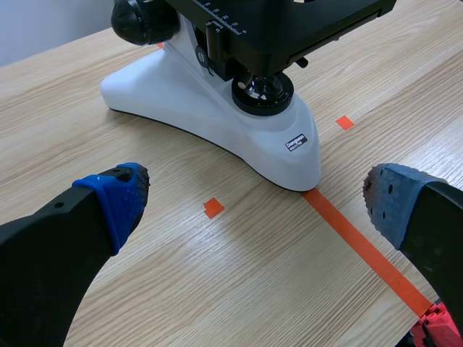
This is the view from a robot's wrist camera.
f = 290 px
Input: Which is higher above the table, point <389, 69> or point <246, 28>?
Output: point <246, 28>
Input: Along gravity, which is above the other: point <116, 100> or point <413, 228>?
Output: point <413, 228>
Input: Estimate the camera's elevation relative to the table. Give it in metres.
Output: 0.286
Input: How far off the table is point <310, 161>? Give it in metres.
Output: 0.043
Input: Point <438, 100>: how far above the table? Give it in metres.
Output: 0.000
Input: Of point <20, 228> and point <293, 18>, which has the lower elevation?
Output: point <293, 18>
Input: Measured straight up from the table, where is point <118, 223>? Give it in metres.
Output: 0.195
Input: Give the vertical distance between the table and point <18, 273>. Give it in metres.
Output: 0.223
